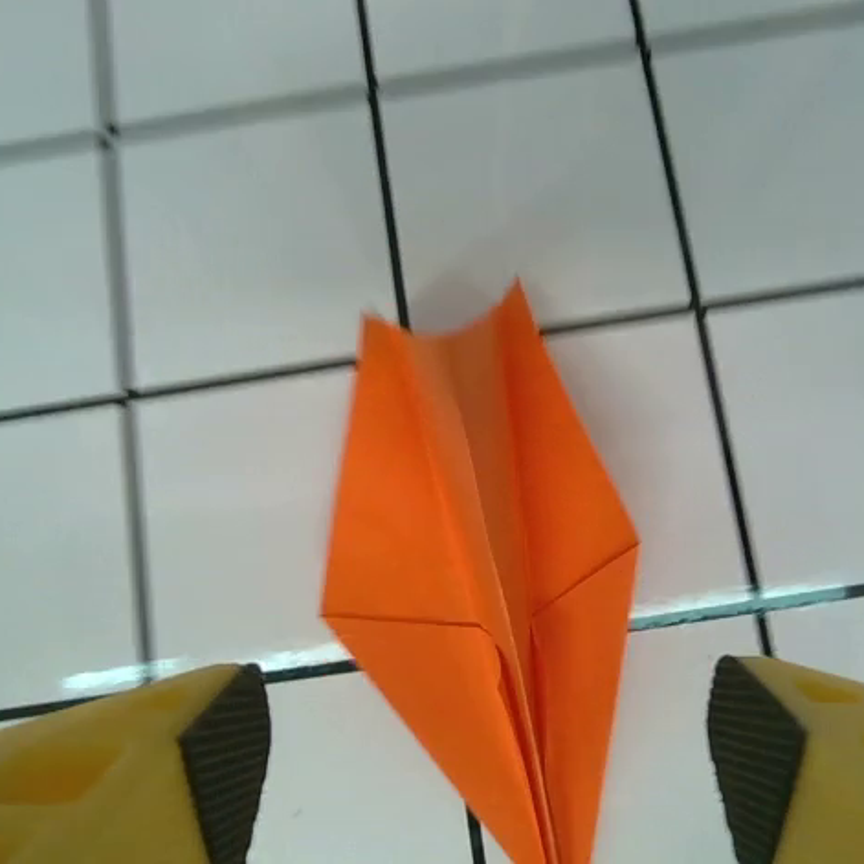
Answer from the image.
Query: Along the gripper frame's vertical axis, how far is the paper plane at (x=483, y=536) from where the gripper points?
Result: down 59 millimeters
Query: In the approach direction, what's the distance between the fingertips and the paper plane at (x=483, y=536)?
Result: 122 millimeters
